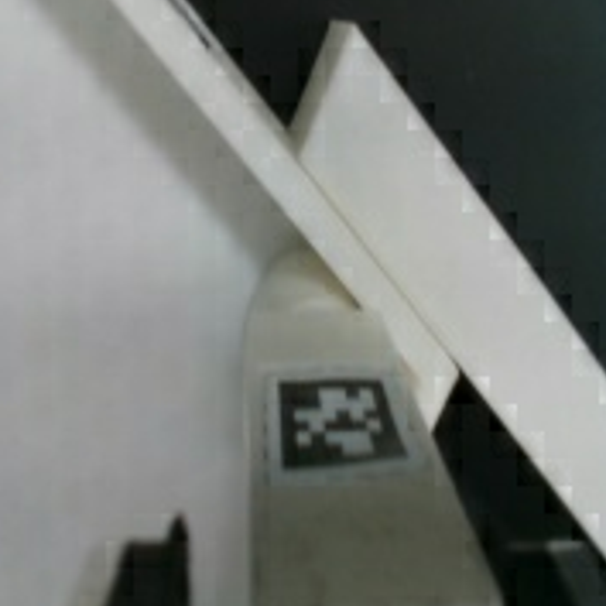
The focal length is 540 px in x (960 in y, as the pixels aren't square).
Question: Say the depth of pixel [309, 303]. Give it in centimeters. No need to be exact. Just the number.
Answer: 13

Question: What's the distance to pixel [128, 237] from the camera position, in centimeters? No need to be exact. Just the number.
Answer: 14

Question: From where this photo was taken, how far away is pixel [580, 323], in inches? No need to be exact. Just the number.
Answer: 7

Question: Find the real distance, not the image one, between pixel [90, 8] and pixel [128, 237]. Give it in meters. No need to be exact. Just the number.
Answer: 0.03

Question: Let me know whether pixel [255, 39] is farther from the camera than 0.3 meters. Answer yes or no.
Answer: No.

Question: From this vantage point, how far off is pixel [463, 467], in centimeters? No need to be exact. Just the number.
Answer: 17

